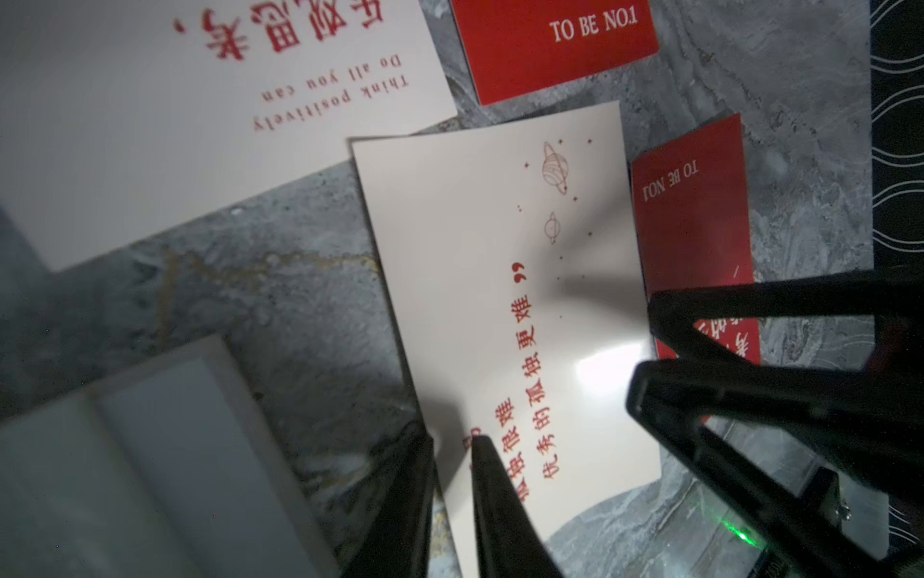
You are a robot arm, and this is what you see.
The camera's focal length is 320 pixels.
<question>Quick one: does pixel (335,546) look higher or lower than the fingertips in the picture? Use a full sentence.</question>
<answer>Pixel (335,546) is lower in the picture.</answer>
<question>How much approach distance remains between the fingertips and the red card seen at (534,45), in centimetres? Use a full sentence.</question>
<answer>Projected onto the approach axis, the distance from the fingertips to the red card seen at (534,45) comes to 6.4 centimetres.</answer>
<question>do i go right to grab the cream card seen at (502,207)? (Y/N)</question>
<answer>Y</answer>
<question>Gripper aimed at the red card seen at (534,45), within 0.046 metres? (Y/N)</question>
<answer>N</answer>
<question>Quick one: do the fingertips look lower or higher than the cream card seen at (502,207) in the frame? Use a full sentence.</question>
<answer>In the frame, the fingertips appear lower than the cream card seen at (502,207).</answer>
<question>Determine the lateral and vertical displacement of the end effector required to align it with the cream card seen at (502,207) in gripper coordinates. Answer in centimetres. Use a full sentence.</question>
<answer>To line the gripper up with the cream card seen at (502,207) in its own frame, it should move 1.5 centimetres right and 5.9 centimetres up.</answer>
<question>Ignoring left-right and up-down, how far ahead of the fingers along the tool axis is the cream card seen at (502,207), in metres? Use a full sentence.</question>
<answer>Ignoring sideways offset, the cream card seen at (502,207) is ahead of the fingertips along the approach axis by 0.040 metres.</answer>
